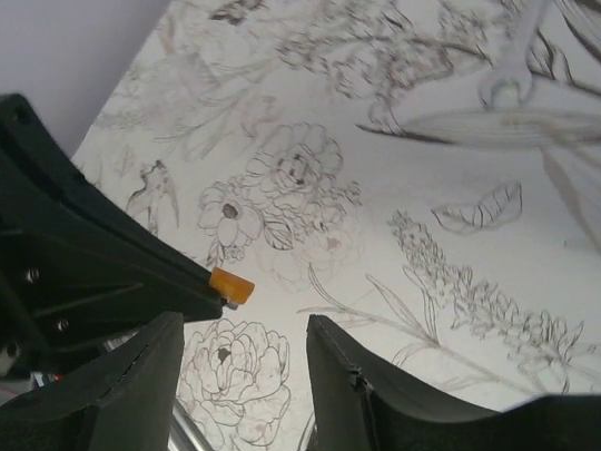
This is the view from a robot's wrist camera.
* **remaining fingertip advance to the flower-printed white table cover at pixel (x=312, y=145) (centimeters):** 30.1
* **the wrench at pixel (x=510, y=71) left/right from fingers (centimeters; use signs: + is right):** +22.0
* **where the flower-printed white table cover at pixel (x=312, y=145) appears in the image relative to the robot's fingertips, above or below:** above
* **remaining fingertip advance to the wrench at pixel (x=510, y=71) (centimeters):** 27.3
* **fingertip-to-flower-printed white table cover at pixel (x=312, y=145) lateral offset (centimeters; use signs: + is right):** +6.8
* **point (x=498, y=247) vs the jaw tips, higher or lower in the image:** higher
